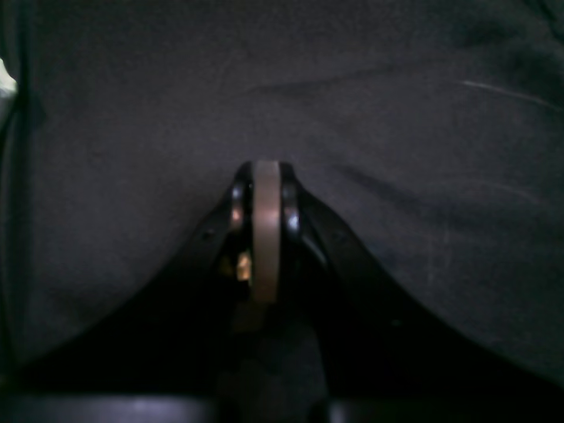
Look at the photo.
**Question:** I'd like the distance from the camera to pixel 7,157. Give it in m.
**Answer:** 0.185 m.

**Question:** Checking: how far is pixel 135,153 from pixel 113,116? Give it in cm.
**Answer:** 2.4 cm.

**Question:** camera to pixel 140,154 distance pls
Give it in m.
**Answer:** 0.179 m.

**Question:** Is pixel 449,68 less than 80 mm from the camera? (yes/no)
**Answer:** No.

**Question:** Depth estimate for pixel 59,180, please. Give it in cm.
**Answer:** 18.5 cm.

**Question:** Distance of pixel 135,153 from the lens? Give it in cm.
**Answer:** 17.9 cm.

